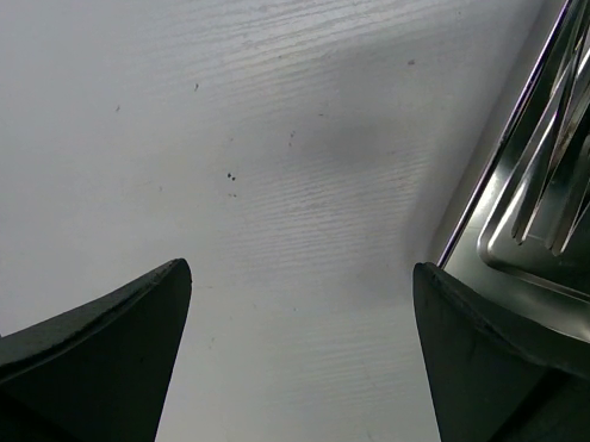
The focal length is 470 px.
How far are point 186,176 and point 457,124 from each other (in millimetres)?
148

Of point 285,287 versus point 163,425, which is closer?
point 285,287

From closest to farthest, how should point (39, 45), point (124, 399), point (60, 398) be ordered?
point (60, 398) < point (124, 399) < point (39, 45)

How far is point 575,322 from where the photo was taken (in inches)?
10.49

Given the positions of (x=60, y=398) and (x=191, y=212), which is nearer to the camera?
(x=60, y=398)

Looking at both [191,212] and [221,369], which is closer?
[191,212]

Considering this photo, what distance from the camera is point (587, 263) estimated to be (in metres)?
0.255

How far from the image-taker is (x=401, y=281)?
0.272 meters

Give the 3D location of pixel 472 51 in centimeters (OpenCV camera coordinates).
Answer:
(8.8, -8.4, 22.6)

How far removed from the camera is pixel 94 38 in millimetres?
243

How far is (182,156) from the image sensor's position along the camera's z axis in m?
0.260

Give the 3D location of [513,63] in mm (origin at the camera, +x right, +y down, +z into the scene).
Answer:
(108, -78, 225)

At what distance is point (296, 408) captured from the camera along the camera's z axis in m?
0.310

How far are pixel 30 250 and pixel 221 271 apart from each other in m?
0.117

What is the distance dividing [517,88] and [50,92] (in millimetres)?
244

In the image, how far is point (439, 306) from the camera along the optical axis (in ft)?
0.386

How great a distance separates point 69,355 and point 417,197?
0.205m

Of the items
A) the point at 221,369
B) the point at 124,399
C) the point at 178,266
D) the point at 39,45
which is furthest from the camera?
the point at 221,369

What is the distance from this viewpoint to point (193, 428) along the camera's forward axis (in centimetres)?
32.5

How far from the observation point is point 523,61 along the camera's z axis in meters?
0.224

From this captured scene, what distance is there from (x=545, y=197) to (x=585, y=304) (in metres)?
0.073

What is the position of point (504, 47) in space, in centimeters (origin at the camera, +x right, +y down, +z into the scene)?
(10.3, -8.6, 22.3)

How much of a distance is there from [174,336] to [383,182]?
152 millimetres
